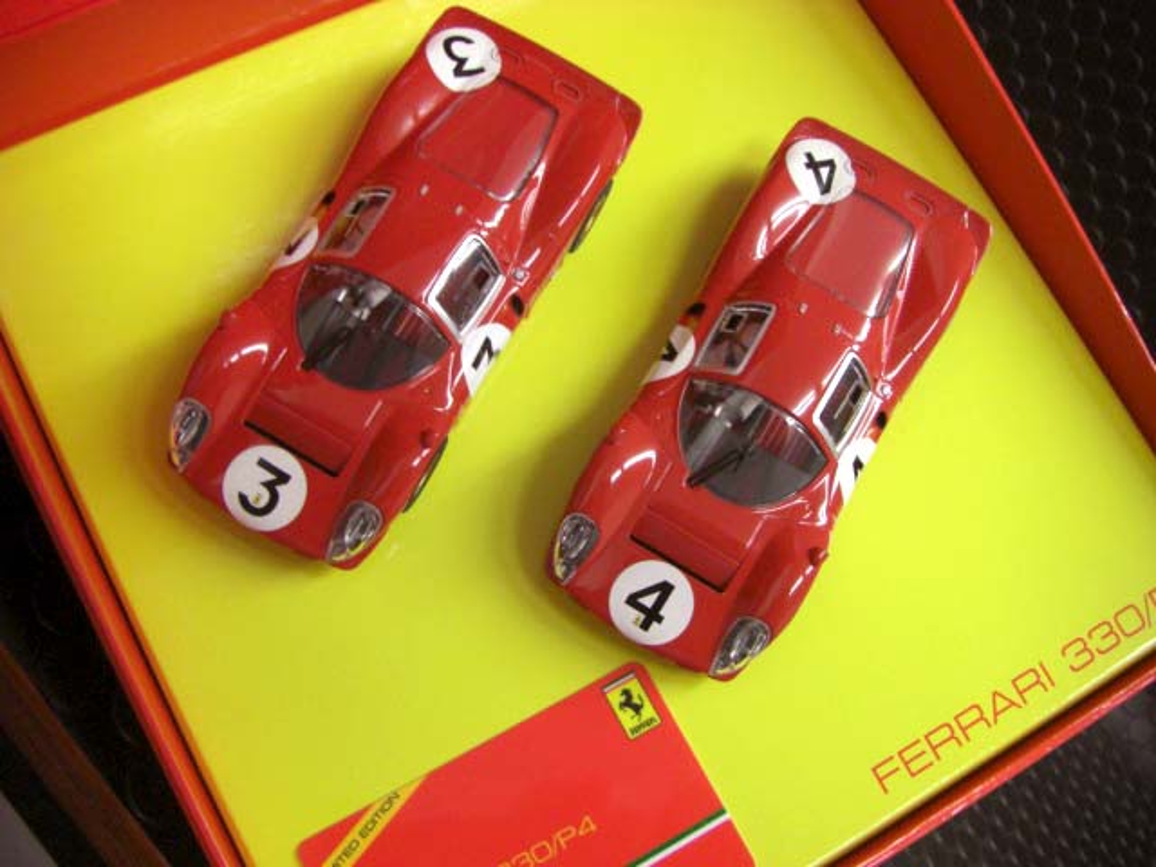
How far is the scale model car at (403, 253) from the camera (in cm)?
29.1
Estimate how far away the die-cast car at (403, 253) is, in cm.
29.1
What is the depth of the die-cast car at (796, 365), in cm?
29.4
